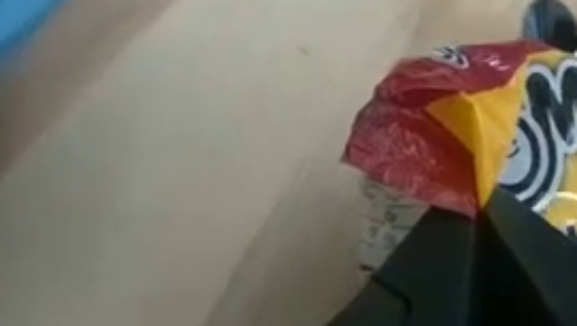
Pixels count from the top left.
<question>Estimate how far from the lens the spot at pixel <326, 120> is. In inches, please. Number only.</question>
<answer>6.4</answer>
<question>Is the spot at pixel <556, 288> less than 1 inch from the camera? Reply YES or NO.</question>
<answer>NO</answer>
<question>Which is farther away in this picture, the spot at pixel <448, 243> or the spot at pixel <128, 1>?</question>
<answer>spot at pixel <128, 1></answer>
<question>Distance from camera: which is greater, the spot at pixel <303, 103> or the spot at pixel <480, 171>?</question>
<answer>spot at pixel <303, 103></answer>
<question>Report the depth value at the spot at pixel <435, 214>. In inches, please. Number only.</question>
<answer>3.6</answer>
